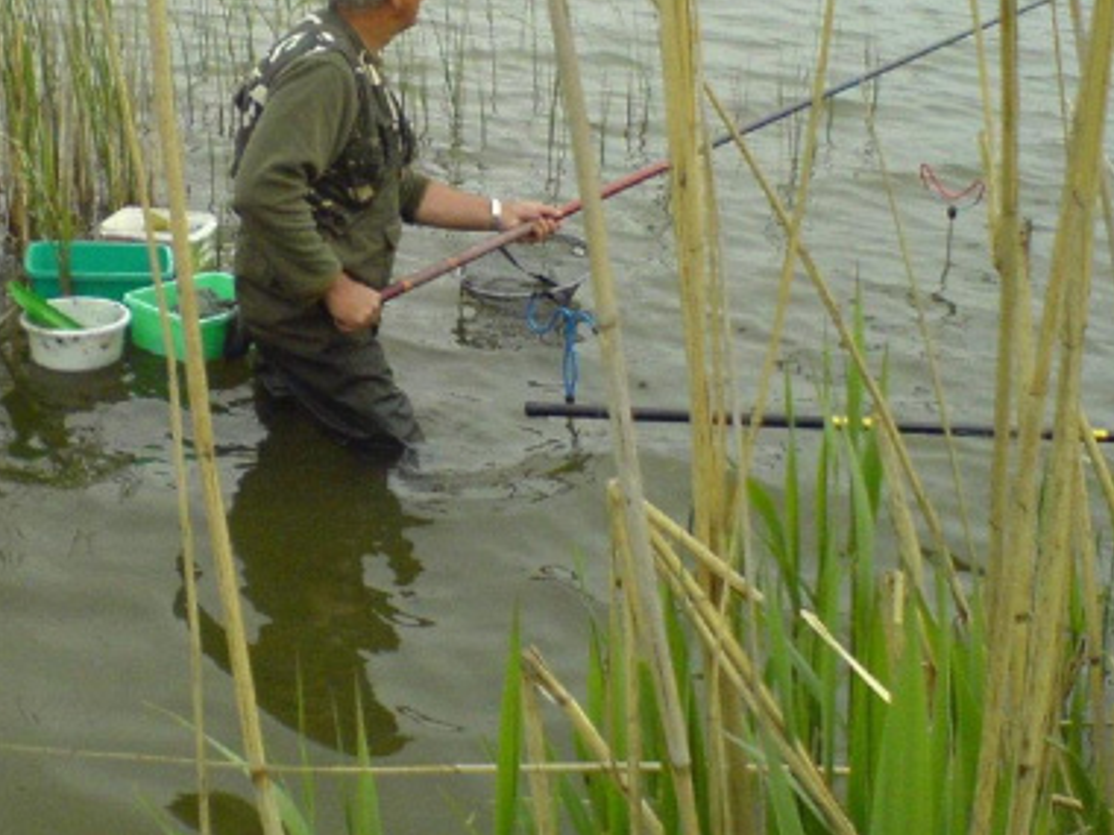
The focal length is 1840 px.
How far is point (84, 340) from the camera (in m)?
5.164
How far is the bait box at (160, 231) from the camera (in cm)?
568.8
